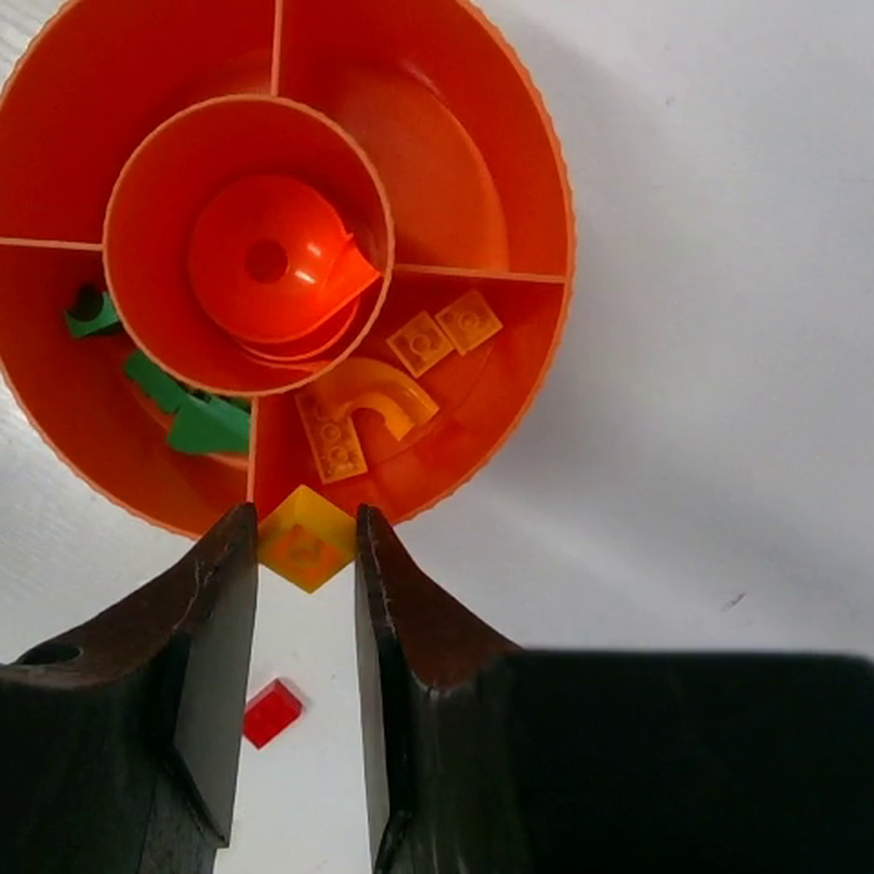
[request] If the right half of the photo were blacked out, could you still see the part of the bowl at [99, 110]?
1: no
2: yes
[reply] 2: yes
[request] If this photo were flipped horizontally, which side would the bowl at [99, 110] be on, left or right?
1: right
2: left
[reply] 1: right
